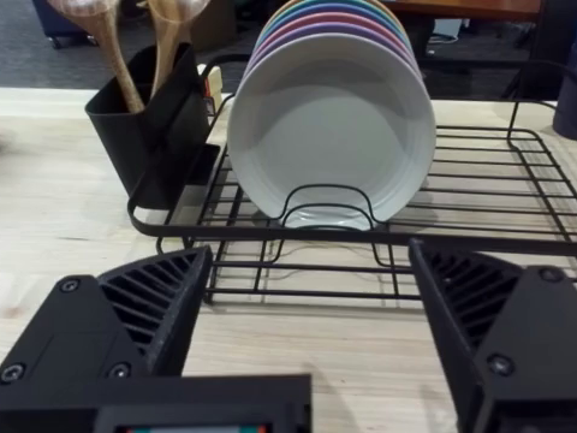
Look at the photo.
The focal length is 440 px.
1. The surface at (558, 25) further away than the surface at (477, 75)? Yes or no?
No.
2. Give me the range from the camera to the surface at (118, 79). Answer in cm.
39.0
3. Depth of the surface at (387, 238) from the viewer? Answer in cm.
28.0
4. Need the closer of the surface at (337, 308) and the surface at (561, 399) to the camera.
surface at (561, 399)
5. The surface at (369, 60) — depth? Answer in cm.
34.7
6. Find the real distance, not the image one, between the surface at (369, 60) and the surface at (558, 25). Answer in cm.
93.0
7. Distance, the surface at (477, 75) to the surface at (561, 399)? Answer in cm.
258.8
